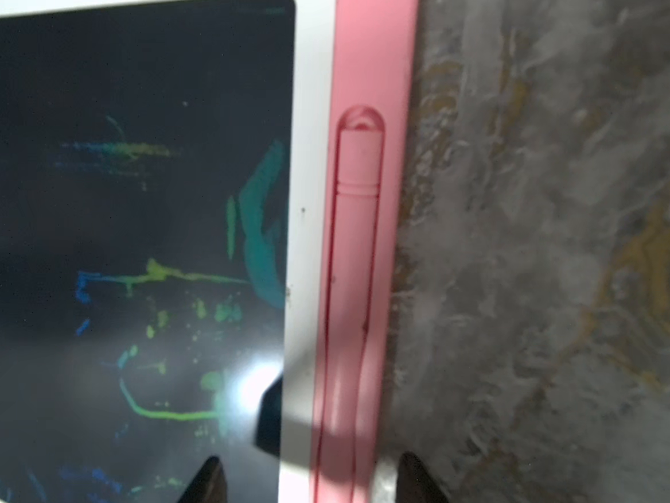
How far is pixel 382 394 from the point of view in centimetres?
9.4

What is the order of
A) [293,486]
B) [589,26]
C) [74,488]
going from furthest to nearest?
[74,488] → [293,486] → [589,26]

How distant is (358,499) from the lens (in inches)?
3.86

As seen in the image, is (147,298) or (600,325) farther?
(147,298)

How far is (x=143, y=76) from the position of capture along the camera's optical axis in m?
0.095

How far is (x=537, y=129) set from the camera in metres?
0.076

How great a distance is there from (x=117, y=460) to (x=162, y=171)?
0.091 m

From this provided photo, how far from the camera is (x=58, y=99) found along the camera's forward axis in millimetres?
104

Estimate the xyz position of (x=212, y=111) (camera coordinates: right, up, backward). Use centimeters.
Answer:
(-3.0, 3.1, -9.2)

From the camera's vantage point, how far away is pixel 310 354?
3.76 inches

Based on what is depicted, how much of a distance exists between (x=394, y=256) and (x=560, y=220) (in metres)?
0.033

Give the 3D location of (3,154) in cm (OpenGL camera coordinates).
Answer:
(-10.1, 2.7, -11.2)

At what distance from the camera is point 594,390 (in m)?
0.080

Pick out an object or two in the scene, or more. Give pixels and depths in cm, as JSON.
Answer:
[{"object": "pink-framed writing tablet", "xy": [49, 192], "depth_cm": 11.0}]

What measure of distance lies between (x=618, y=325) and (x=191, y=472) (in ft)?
0.381

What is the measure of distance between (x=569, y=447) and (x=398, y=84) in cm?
7.9

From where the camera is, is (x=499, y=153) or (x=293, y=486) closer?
(x=499, y=153)

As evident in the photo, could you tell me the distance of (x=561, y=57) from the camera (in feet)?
0.240
